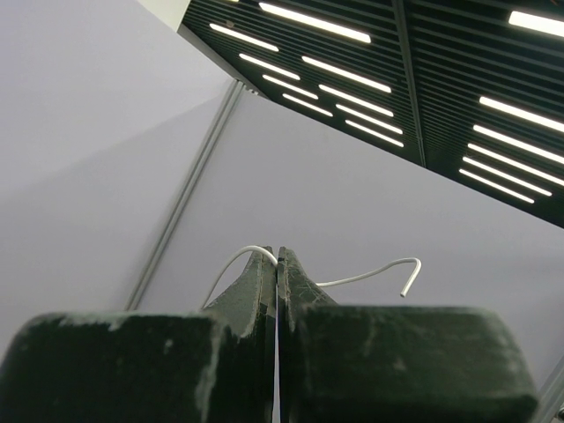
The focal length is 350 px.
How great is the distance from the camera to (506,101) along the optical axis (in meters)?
2.654

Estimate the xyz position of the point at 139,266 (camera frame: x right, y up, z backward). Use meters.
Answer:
(-0.446, -0.166, -1.073)

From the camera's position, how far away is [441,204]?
0.784 meters

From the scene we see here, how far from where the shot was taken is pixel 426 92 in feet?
10.263

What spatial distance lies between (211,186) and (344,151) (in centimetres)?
40.1

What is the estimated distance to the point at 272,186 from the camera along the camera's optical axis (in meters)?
0.948

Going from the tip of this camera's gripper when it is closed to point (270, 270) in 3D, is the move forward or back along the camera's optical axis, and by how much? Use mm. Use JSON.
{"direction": "back", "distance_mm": 35}

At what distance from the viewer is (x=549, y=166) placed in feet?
10.970

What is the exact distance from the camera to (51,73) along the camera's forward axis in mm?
608

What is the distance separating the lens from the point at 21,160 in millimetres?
641

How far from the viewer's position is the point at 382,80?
3.378m

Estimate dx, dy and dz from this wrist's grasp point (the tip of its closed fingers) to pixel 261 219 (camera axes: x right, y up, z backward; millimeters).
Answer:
(-56, 0, -807)

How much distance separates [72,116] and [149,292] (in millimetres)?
611

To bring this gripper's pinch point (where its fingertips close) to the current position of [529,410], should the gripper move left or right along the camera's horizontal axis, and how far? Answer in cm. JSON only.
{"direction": "right", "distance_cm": 2.4}

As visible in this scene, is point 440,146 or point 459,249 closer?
point 459,249

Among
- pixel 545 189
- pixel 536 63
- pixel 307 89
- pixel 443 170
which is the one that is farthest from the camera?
pixel 443 170

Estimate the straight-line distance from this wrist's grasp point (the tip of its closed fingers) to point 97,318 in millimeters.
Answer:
116

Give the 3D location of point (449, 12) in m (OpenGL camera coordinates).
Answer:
(0.983, 1.182, -2.015)

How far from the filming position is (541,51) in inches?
77.17

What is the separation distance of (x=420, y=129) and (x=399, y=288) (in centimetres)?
362.4

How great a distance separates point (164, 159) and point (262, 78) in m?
4.531

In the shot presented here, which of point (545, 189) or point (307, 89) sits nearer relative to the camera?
point (545, 189)

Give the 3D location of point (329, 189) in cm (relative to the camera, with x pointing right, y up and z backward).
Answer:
(11.8, 6.2, -88.6)

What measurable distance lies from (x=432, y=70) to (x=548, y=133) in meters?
1.087

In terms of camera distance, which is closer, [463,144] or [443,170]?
[463,144]

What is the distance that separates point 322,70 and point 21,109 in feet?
11.876

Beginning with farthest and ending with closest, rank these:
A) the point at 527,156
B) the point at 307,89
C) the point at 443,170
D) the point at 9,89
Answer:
the point at 443,170
the point at 307,89
the point at 527,156
the point at 9,89
